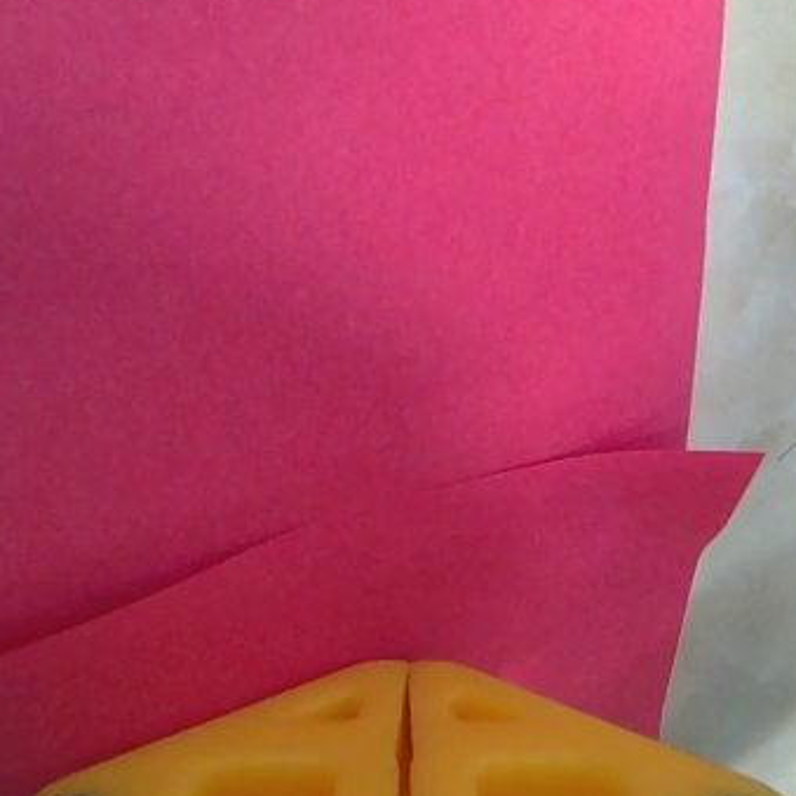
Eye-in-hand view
My fingers reach the paper at (x=174, y=181) once I move 17 mm to the left, 55 mm up and 5 mm back.
